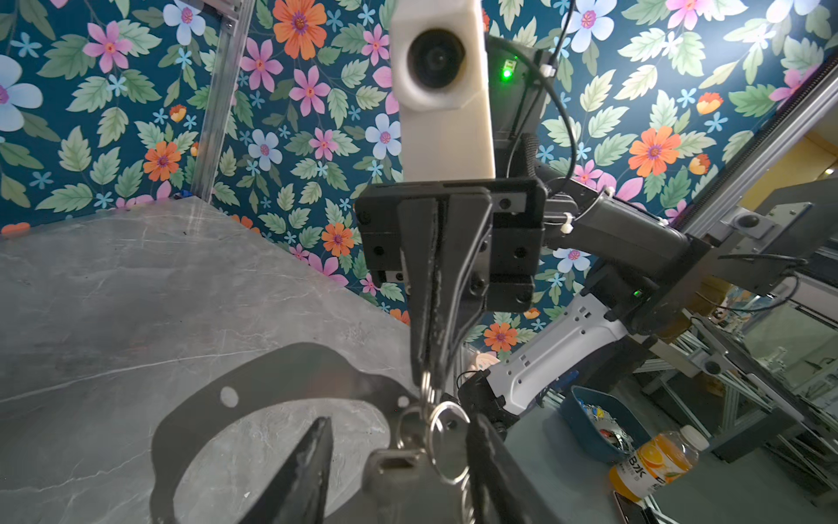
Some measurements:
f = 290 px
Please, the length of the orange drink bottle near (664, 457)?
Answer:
7.9in.
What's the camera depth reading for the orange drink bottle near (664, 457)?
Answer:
23.2in.
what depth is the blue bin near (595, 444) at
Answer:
26.4in.
